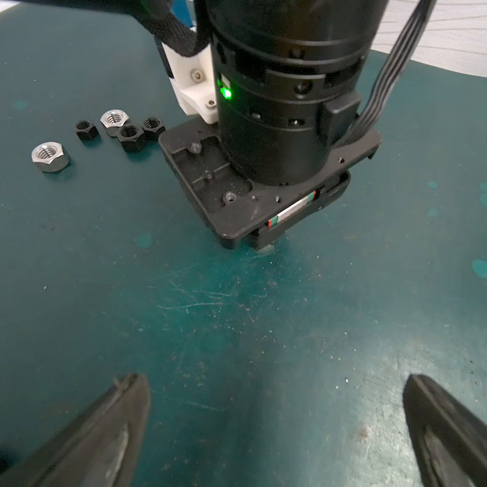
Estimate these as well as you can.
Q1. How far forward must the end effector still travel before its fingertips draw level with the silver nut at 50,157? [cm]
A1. 17.5 centimetres.

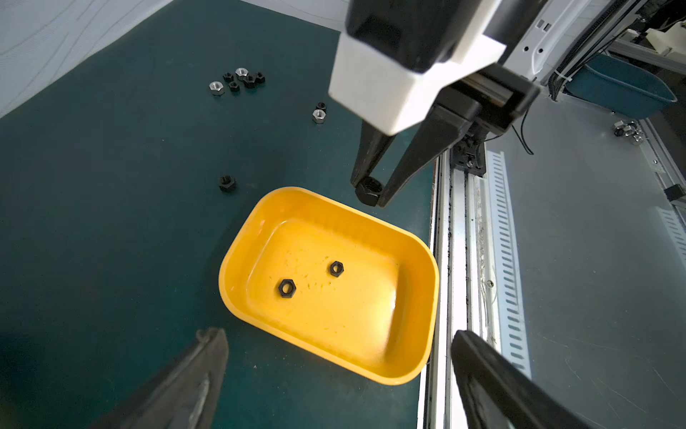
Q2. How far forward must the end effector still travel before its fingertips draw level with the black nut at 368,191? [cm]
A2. 10.6 centimetres.

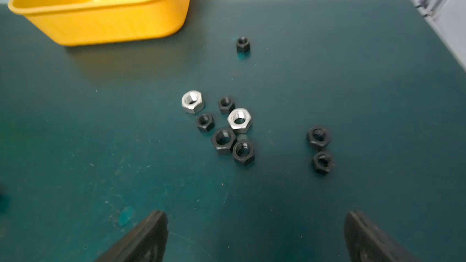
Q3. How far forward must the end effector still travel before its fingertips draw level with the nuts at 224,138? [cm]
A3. 11.2 centimetres.

